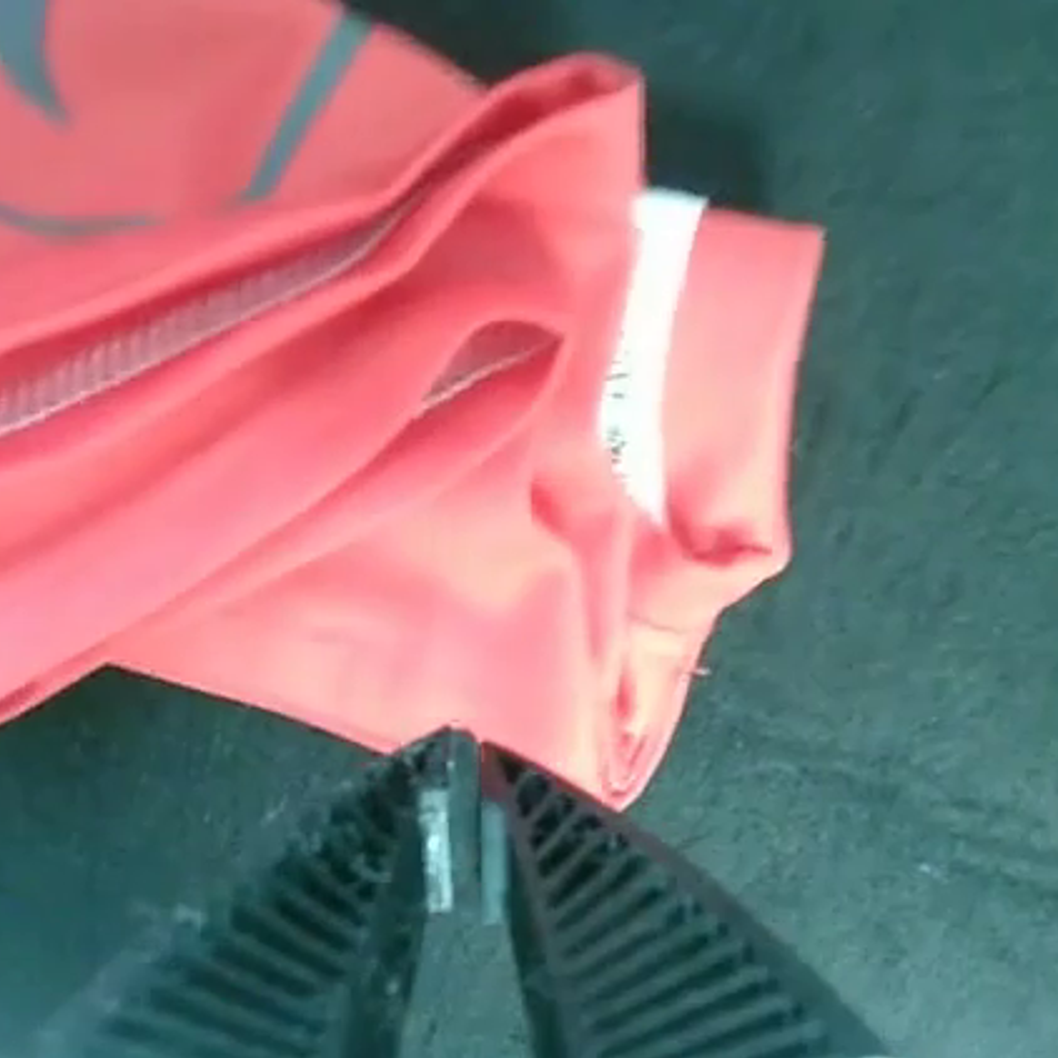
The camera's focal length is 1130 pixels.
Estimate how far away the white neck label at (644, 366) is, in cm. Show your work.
Actual span ≈ 4.3 cm
Edges: (627, 493), (668, 190)
Apparent span = √((668 - 627)² + (493 - 190)²) = 306 px
Distance from the camera = focal length × actual span / apparent span = 1130 × 4.3 / 306 = 15.9 cm
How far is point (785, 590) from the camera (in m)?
0.203
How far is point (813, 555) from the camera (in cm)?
20.1
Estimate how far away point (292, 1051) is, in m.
0.085
